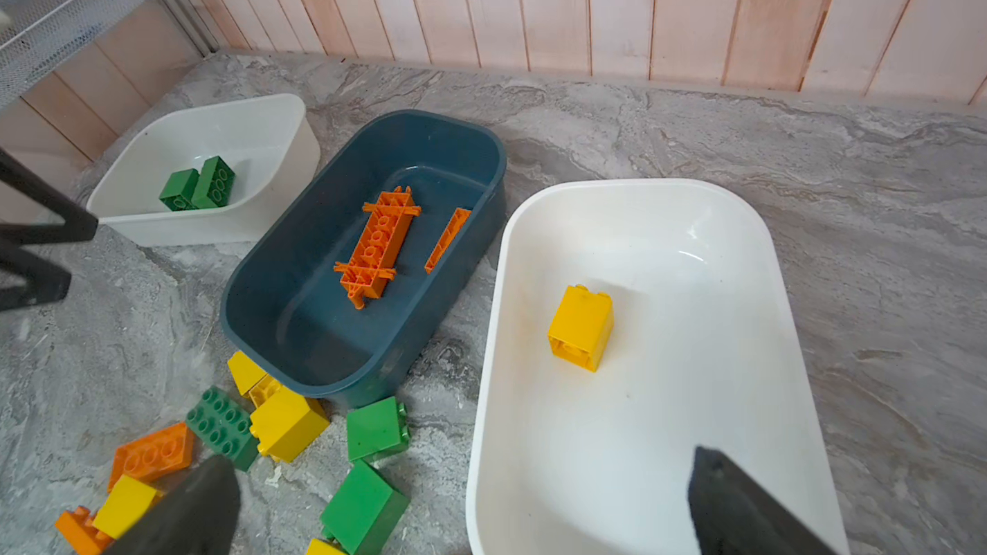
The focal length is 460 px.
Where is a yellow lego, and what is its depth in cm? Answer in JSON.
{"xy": [581, 327], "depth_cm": 30.8}
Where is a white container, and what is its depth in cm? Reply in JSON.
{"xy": [581, 529], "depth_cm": 27.0}
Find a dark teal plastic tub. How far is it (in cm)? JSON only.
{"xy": [340, 353], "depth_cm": 38.3}
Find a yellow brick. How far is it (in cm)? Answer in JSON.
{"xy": [133, 497], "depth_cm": 32.4}
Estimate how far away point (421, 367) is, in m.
0.360
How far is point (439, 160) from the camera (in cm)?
46.5
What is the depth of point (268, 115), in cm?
55.2
